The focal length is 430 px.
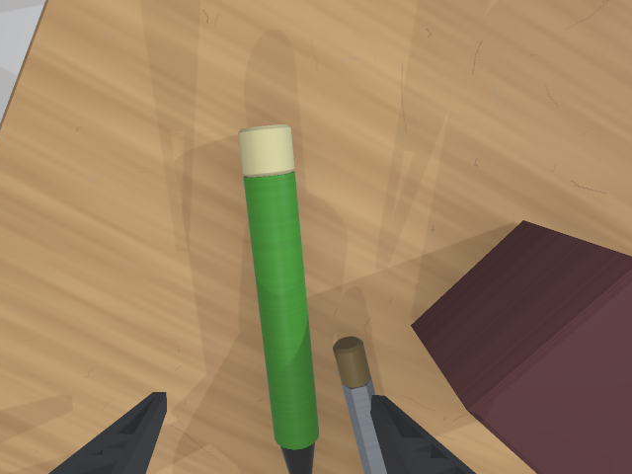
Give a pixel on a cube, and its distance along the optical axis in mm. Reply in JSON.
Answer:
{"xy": [573, 356], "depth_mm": 97}

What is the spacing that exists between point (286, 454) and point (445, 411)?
0.192 ft

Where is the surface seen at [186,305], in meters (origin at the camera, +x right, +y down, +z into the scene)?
(-0.044, 0.023, 0.141)

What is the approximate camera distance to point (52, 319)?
139 mm

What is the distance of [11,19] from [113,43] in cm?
82.5

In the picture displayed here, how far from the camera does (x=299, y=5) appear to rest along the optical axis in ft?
0.40

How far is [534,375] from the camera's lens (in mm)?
98

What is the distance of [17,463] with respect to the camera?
0.492 ft

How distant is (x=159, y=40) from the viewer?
0.12 meters

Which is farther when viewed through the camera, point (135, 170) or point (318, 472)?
point (318, 472)

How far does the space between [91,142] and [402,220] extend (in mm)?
101

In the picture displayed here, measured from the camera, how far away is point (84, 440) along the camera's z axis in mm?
150

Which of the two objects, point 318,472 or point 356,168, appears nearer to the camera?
point 356,168

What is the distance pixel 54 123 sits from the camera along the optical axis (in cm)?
12.5

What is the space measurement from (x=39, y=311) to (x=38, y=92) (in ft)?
0.23

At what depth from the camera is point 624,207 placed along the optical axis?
0.14m

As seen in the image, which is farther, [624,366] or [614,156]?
[614,156]

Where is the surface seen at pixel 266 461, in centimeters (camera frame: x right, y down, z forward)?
(-1.9, 8.3, 15.6)

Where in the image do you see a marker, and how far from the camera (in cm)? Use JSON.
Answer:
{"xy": [280, 289], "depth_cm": 12.5}
